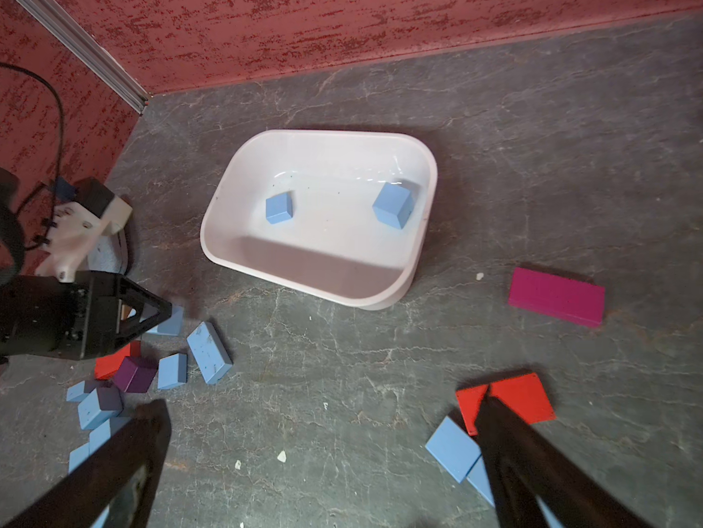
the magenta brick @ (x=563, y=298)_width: 3 cm.
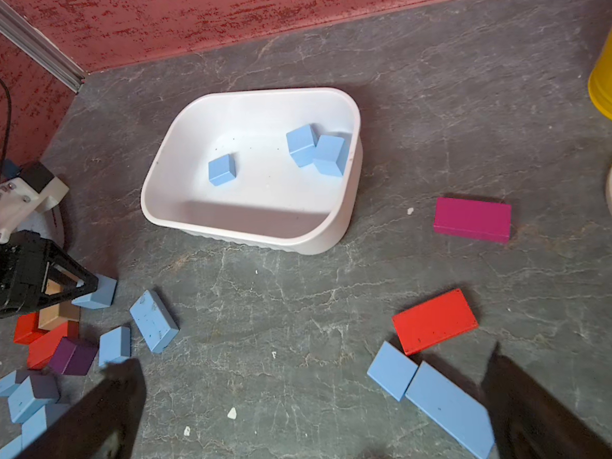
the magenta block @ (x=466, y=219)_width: 3 cm.
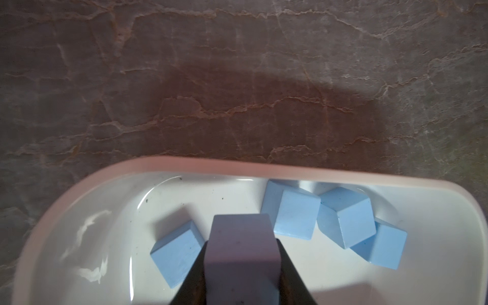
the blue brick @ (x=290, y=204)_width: 4 cm.
